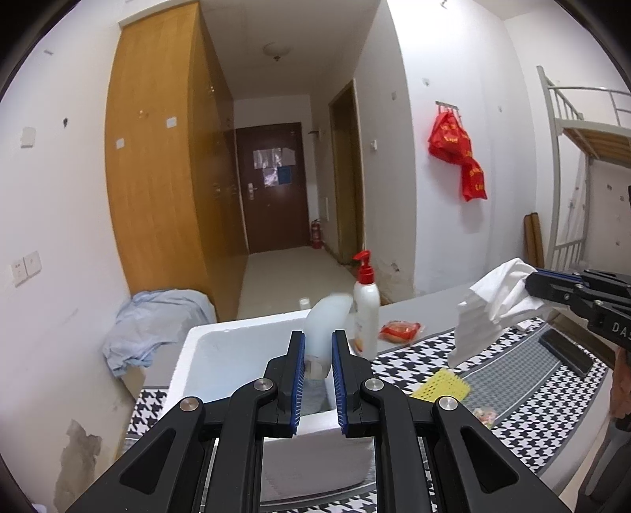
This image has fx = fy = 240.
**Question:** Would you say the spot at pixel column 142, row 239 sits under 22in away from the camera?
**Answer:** Nope.

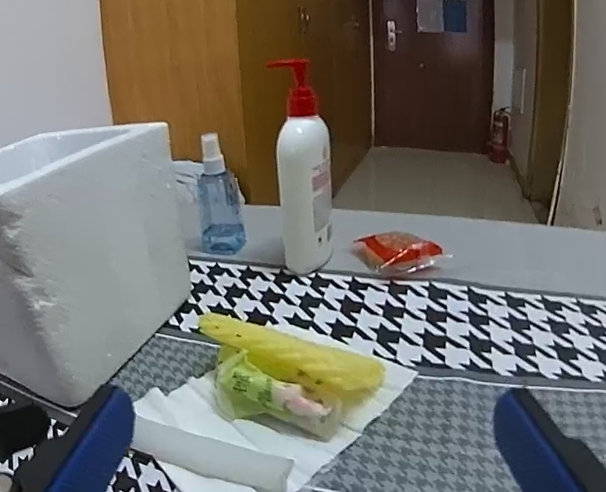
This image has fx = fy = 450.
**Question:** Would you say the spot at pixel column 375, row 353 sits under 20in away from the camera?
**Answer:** Yep.

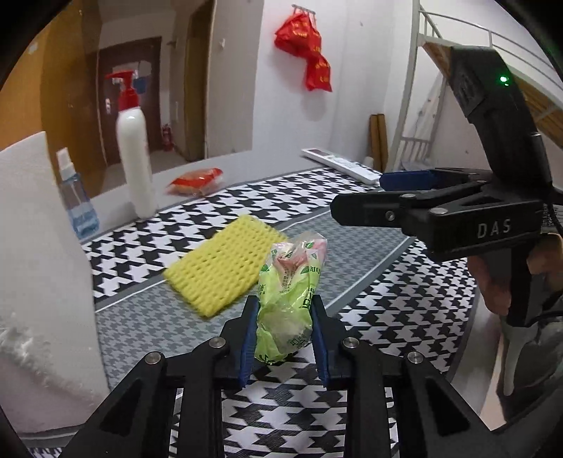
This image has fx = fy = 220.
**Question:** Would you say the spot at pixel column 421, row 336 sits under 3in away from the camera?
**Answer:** Nope.

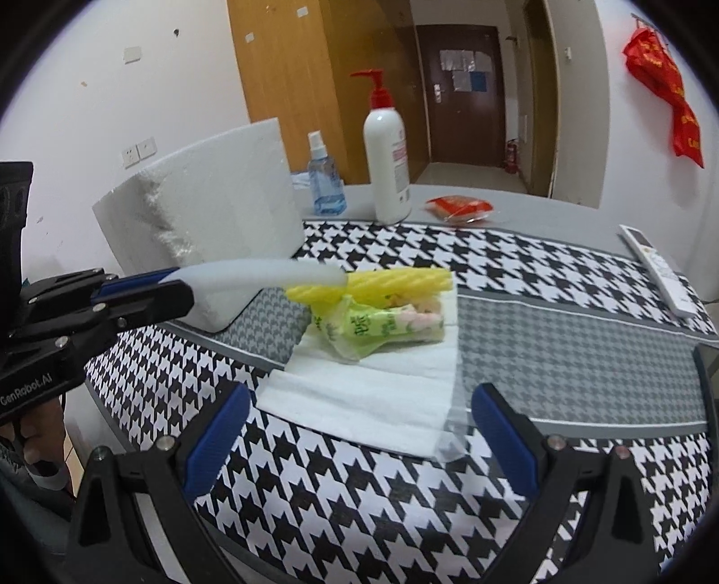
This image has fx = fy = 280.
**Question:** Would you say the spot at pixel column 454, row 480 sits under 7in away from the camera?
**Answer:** Yep.

